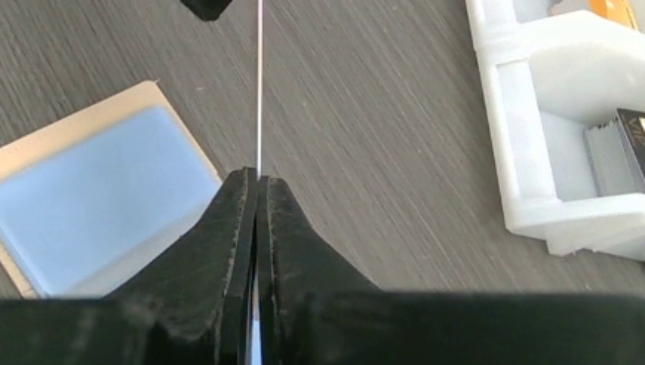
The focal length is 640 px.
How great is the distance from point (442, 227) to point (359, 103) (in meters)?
0.085

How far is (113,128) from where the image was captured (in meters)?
0.287

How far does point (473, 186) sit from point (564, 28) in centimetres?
11.0

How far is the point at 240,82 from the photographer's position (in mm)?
341

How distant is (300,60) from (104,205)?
0.152 meters

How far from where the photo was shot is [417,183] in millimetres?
378

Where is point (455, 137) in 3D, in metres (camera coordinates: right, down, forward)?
(0.083, -0.029, 0.410)

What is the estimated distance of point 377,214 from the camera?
0.354m

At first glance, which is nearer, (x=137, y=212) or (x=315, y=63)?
(x=137, y=212)

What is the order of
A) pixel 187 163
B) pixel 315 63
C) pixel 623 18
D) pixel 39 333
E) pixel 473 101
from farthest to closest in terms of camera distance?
1. pixel 623 18
2. pixel 473 101
3. pixel 315 63
4. pixel 187 163
5. pixel 39 333

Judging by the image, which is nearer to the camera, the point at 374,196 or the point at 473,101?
the point at 374,196

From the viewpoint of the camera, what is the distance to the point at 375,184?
362 mm

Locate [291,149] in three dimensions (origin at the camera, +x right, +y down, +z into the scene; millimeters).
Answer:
(-17, -18, 342)

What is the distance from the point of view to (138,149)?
0.289 m

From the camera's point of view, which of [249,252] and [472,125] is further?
[472,125]

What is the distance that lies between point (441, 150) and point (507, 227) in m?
0.062

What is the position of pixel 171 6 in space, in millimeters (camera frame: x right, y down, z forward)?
(-83, -96, 337)

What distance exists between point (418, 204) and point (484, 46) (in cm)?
11.6

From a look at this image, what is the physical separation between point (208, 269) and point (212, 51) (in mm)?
268

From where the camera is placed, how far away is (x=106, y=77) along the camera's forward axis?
301 millimetres

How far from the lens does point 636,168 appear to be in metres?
0.431

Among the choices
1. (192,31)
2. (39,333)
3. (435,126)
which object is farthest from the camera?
(435,126)

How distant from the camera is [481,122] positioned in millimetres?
429
